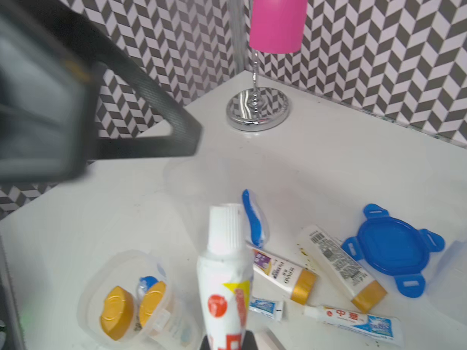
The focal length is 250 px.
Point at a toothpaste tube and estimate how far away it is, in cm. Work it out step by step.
Location: (224, 280)
Endpoints: (200, 296), (249, 296)
Apparent span = 249 - 200 = 49 px
True span ≈ 1.4 cm
Depth = focal length · true span / apparent span = 250 · 1.4 / 49 = 7.1 cm
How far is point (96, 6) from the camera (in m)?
0.492
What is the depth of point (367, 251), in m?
0.344
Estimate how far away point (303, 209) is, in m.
0.412
